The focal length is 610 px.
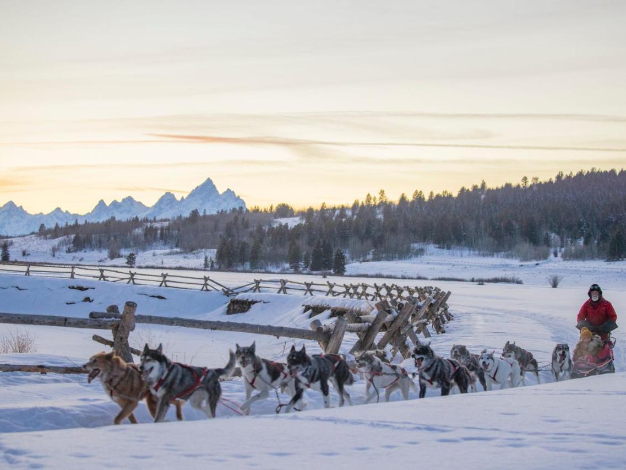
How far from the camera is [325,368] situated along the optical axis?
292 inches

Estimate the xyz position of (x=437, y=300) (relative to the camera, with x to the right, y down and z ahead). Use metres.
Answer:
(4.16, 2.18, 20.11)

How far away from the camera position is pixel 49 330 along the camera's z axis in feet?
67.6

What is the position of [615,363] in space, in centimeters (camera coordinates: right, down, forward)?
(625, 265, 1242)

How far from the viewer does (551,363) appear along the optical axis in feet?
32.6

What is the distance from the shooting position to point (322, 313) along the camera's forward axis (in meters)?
21.5

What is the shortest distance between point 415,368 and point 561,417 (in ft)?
17.9

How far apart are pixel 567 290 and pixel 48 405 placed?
47.0m

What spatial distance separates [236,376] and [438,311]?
1334cm

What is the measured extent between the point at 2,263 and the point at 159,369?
123ft

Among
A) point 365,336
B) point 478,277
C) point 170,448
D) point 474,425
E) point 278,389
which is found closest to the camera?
point 170,448

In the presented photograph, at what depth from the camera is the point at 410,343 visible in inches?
643

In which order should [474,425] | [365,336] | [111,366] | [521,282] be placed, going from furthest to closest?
[521,282] > [365,336] > [111,366] > [474,425]

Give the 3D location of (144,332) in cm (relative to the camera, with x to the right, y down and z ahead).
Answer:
(-524, 304, 1906)

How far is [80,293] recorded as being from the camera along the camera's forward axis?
30385 mm

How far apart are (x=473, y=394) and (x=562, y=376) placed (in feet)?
12.5

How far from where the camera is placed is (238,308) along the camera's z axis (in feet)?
89.3

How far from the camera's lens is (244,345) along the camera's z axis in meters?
19.1

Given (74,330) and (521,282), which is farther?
(521,282)

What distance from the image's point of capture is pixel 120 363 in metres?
5.88

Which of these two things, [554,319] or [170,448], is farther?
[554,319]

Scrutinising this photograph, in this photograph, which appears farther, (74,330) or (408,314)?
(74,330)

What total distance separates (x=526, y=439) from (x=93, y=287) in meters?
29.7
